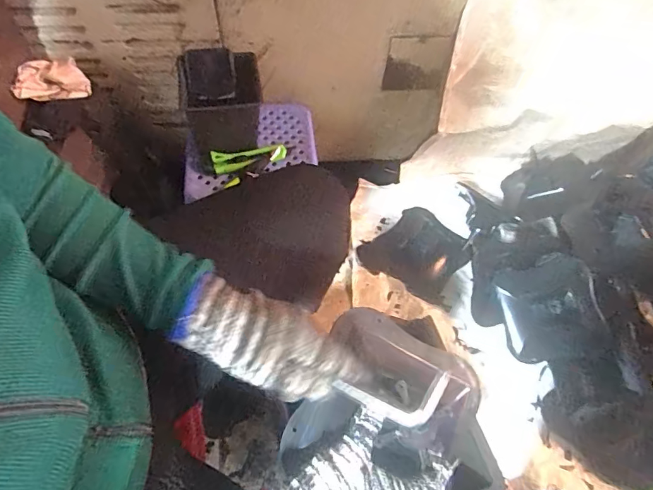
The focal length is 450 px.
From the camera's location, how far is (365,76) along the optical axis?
0.88m

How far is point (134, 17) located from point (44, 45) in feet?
0.58

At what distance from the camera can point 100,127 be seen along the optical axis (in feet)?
2.87

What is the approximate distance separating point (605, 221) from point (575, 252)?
78mm

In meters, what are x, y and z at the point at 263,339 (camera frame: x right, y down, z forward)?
(-0.052, 0.077, 0.366)

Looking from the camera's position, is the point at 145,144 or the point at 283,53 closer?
the point at 283,53

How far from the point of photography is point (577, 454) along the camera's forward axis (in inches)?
31.70

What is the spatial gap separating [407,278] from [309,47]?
0.50 meters

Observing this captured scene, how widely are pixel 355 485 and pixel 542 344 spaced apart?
0.65 meters

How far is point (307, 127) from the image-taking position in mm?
849

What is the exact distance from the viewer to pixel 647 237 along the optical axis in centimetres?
81.1

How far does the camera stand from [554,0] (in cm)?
92.1

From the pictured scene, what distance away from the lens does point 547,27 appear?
923 millimetres

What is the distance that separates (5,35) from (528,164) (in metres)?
1.09

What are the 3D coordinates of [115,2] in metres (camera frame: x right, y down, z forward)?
(-0.333, -0.382, 0.706)

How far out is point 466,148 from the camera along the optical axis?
1044mm

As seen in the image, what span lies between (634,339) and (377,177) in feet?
2.03

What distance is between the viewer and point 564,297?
865 millimetres

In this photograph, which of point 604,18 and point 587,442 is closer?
point 587,442

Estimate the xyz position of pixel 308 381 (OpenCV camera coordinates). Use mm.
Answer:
(-15, 117, 382)

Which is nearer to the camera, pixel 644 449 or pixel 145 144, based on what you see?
pixel 644 449
